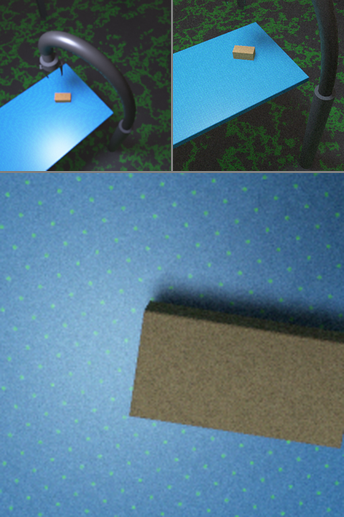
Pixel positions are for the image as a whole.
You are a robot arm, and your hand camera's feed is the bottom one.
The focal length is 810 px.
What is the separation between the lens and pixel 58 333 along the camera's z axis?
42.4 cm

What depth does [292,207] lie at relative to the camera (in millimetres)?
410

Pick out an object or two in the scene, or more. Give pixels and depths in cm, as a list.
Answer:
- box [244,374]: 37.6 cm

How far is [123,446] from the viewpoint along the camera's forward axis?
0.432 metres

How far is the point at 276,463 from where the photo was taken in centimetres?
43.0

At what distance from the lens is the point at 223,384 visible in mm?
377
